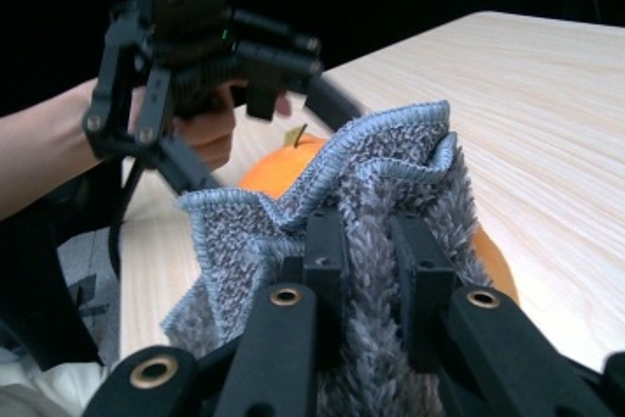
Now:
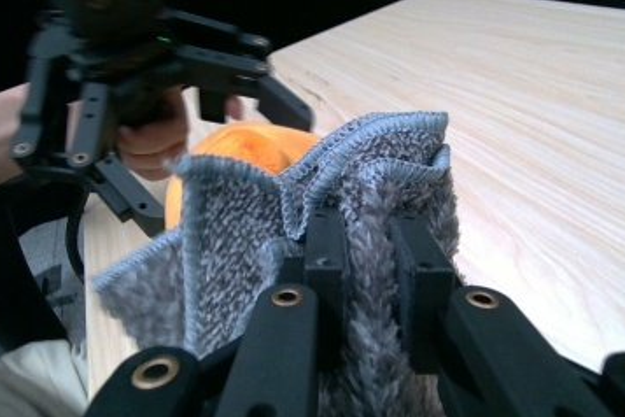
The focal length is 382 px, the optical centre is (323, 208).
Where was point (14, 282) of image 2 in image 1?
[52, 300]
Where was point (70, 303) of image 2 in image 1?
[102, 314]
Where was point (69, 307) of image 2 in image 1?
[100, 317]
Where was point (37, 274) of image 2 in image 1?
[72, 283]
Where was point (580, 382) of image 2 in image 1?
on the gripper
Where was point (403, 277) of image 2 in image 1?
on the gripper
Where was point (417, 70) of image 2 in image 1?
[463, 98]
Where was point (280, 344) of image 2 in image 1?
on the gripper
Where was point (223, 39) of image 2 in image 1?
moved
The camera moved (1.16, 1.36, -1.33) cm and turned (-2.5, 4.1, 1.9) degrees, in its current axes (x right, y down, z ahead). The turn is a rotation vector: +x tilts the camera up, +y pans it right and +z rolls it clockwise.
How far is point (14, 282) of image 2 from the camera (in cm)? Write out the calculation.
In image 1: (52, 300)
Lens distortion: small
Without the rotation = (52, 300) rotated by (2.5, -4.1, -1.9) degrees = (15, 297)
Parallax in y = 297 − 282 = 15 px
Pixels from centre = 297 − 208 = 89 px
Depth = (focal length × move down − pixels from centre × move ahead) ÷ parallax = (382 × 1.36 − 89 × (-1.33)) ÷ 15 = (519.52 − (-118.37)) ÷ 15 = 637.89 ÷ 15 = 42.5 cm
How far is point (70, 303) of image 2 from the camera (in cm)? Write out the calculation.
In image 1: (102, 314)
Lens distortion: small
Without the rotation = (102, 314) rotated by (2.5, -4.1, -1.9) degrees = (70, 309)
Parallax in y = 309 − 303 = 6 px, too small to triangulate
Depth by eye ≈ 123.5 cm
